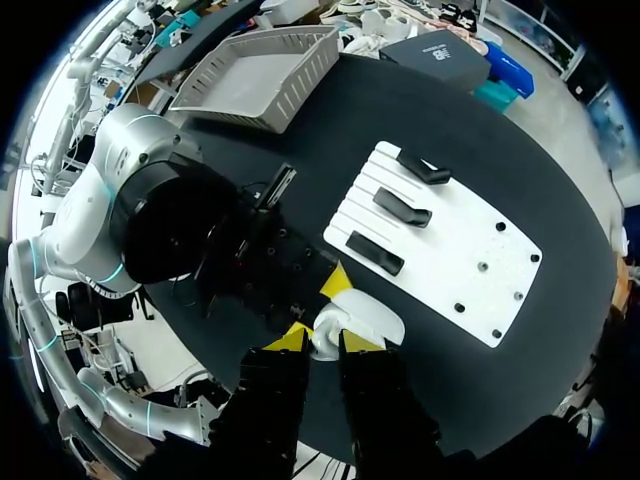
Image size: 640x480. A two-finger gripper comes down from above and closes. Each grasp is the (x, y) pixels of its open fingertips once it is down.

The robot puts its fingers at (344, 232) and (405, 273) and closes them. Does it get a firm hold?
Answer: Yes

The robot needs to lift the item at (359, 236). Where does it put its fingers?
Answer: [[365, 267], [384, 237]]

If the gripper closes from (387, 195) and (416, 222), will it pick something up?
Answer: No

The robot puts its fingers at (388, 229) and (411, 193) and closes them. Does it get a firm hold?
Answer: Yes

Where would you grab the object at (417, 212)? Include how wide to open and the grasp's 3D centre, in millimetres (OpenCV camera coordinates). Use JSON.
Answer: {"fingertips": [[391, 226], [408, 196]], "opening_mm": 43, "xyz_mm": [91, -49, 239]}

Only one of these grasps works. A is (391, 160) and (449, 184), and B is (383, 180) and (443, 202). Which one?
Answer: A

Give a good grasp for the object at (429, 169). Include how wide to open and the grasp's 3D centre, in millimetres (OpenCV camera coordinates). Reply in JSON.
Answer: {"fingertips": [[414, 184], [427, 159]], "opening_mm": 42, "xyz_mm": [121, -100, 231]}

